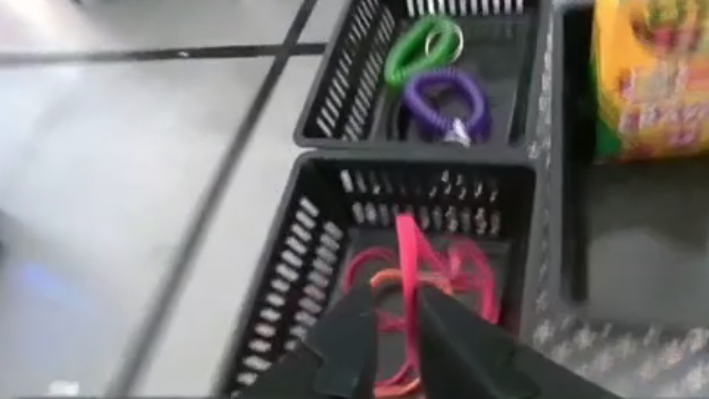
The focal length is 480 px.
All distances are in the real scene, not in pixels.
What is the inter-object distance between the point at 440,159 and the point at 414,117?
0.084m

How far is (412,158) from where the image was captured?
0.701 feet

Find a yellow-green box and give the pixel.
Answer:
(702,46)

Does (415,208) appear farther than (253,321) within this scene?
Yes

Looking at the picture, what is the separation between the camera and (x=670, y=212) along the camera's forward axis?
0.216 metres

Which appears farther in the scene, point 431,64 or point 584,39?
point 431,64

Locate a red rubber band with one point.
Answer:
[403, 258]

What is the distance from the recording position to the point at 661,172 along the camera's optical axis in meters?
0.227

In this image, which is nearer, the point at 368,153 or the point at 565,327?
the point at 565,327

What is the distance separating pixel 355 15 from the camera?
0.285m

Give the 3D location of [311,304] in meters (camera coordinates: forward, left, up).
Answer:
(0.233, 0.021, -0.052)

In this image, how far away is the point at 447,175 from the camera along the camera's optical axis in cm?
21.6

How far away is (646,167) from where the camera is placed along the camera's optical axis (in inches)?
9.12

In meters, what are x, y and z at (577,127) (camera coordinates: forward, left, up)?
(0.237, -0.110, 0.035)

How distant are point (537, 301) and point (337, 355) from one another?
130 millimetres

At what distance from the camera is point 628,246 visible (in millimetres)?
213

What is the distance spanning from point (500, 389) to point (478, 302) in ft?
0.550

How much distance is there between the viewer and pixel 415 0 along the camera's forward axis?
326mm

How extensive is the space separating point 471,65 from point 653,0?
0.461 feet
